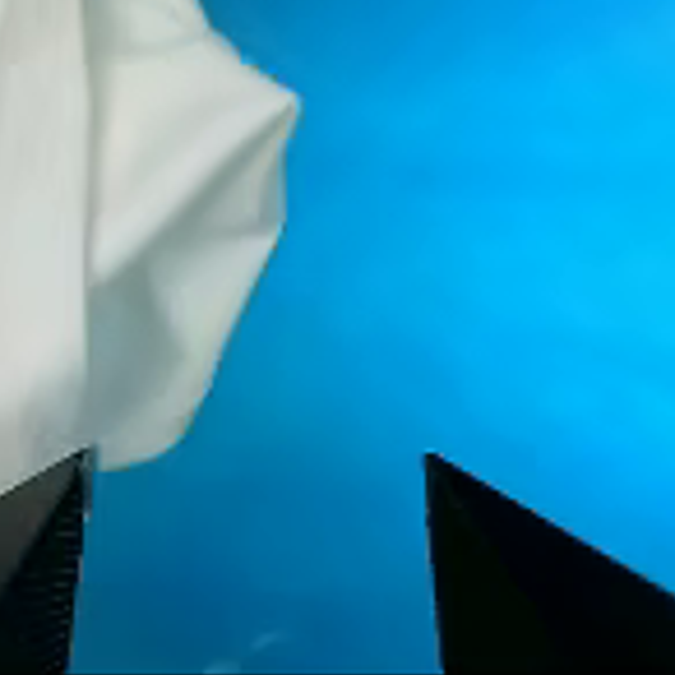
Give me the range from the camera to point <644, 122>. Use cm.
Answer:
23.7cm
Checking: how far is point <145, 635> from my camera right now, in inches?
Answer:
11.9in
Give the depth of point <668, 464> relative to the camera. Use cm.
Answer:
23.9cm
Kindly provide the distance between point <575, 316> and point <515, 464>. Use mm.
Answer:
38mm
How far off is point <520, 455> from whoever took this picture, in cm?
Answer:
25.3cm
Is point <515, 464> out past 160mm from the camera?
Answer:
yes
